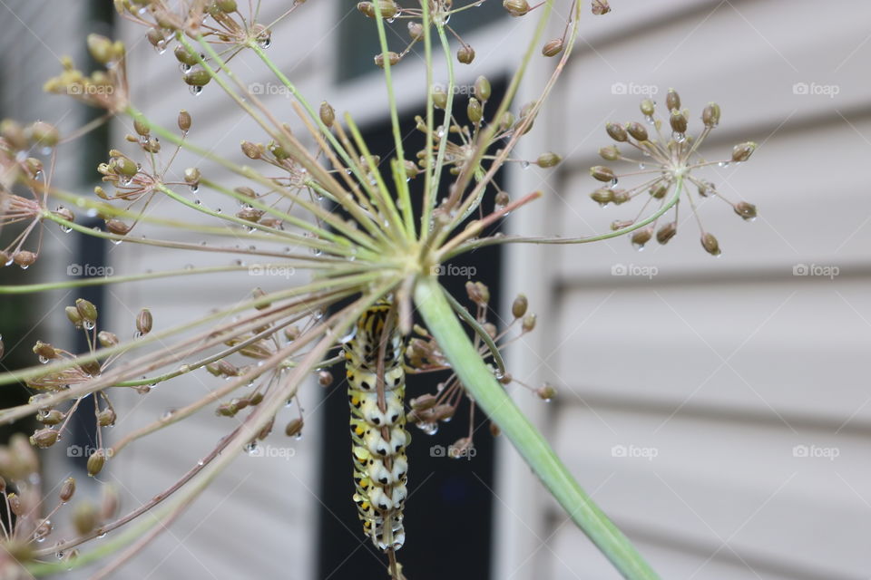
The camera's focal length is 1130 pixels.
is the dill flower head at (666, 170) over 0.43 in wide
Yes.
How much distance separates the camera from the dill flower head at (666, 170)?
About 7.3 in.
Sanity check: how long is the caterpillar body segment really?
About 1.4 in.
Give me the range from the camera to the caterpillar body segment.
About 6.5 in.
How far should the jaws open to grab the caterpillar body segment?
About 0.3 in.
